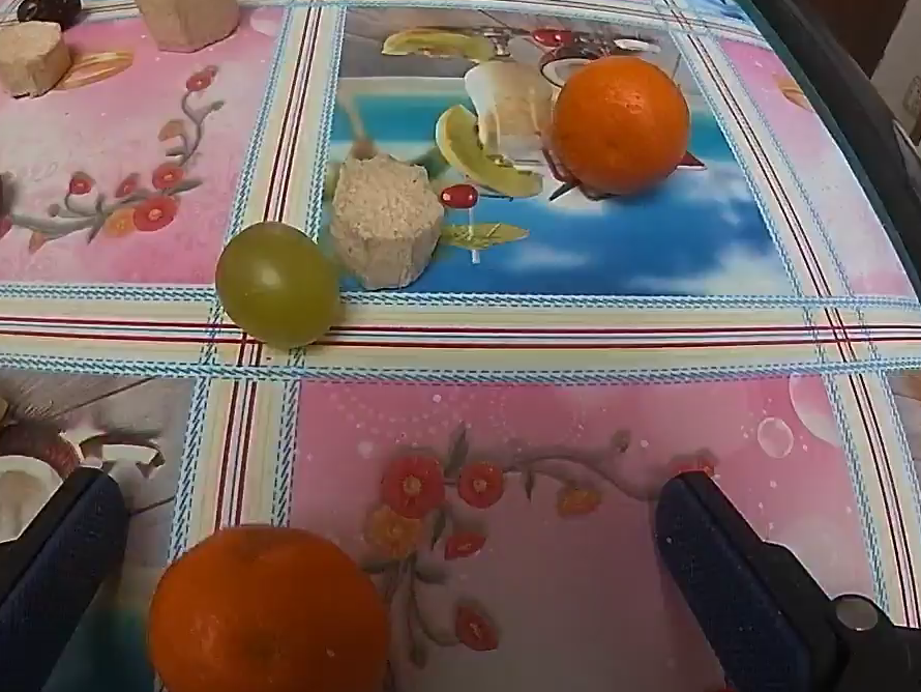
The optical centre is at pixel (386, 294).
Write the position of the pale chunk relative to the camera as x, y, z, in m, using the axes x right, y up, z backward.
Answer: (0.001, 0.015, -0.133)
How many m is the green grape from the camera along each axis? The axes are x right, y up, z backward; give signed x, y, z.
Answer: (-0.020, 0.001, -0.121)
